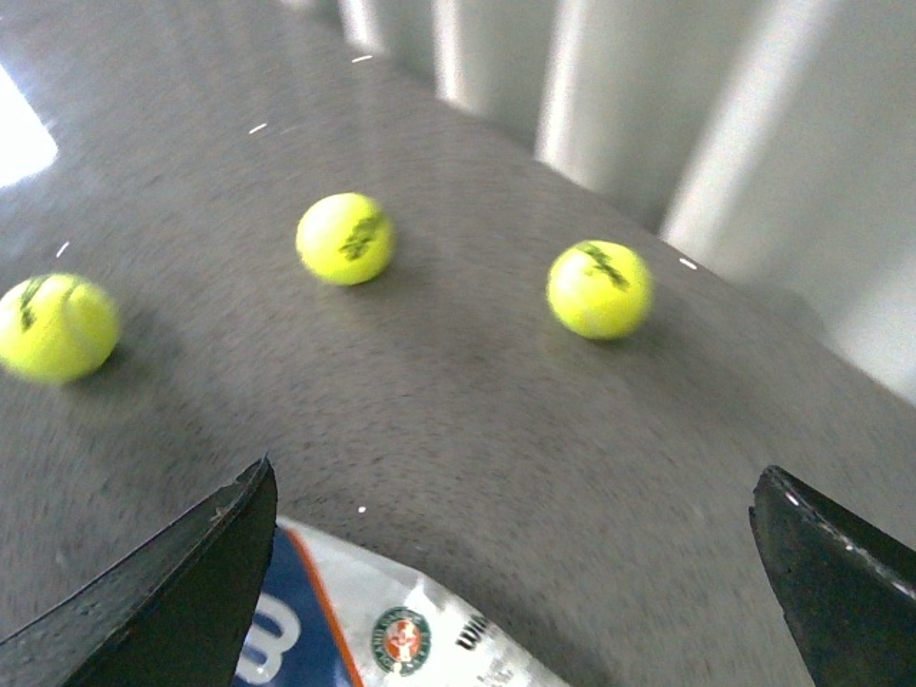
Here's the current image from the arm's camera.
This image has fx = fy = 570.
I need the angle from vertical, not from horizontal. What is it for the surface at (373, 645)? around 82 deg
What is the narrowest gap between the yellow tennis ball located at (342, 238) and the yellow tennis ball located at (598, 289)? around 12.2 cm
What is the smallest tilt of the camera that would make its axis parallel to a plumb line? around 35 deg
